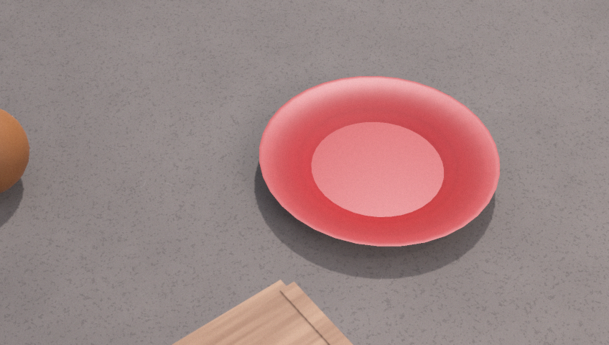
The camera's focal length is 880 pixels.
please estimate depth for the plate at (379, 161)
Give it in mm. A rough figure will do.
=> 580 mm
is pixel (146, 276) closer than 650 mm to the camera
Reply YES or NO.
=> YES
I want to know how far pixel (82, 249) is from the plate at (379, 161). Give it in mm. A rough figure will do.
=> 196 mm
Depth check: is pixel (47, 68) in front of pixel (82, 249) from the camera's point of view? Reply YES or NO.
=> NO
